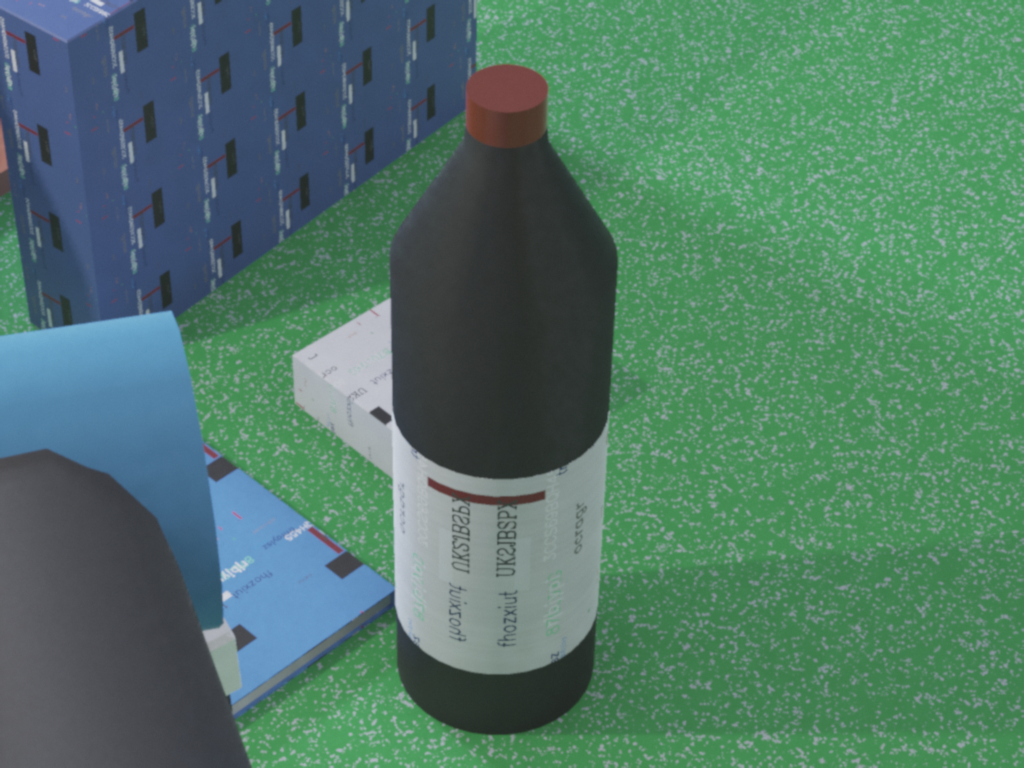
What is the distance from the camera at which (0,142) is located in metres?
1.395

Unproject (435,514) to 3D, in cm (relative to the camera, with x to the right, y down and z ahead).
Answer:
(-3.1, 5.2, 101.2)

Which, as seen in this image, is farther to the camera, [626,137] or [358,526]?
[626,137]

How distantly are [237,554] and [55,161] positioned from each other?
207 millimetres

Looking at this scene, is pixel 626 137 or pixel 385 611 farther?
pixel 626 137

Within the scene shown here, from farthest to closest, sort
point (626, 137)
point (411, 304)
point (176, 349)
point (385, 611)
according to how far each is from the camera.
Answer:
point (626, 137), point (385, 611), point (411, 304), point (176, 349)

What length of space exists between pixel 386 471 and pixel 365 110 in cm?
23.5

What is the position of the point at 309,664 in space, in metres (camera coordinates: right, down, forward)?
(-0.090, 0.125, 1.118)

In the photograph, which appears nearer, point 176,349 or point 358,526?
point 176,349

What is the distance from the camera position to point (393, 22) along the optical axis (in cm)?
133.2

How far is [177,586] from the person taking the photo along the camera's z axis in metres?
0.656

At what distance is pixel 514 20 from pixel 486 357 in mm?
590

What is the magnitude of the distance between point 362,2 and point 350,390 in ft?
0.729

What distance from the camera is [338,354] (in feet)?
4.015

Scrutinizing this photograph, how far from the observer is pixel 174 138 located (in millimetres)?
1224

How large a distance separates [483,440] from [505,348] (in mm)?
49

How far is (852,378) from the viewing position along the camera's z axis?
49.90 inches

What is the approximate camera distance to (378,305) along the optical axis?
49.27 inches

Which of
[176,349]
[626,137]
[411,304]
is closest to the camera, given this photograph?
[176,349]

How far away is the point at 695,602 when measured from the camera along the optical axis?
115.2 centimetres

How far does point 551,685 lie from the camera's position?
1081mm

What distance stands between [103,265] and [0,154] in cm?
19.6

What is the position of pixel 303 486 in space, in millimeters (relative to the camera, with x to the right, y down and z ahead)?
(-100, 49, 1203)
